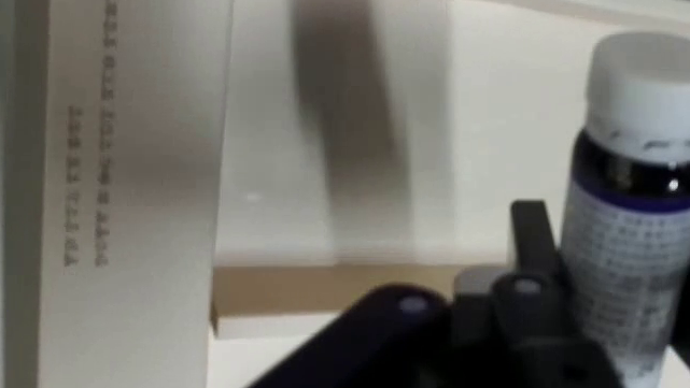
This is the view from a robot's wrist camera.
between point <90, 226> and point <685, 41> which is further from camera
Point <90, 226>.
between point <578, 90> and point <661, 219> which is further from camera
Point <578, 90>.
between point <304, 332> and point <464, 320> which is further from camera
Point <304, 332>.
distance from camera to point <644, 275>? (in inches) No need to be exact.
5 inches.
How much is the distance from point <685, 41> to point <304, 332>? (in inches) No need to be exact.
5 inches.
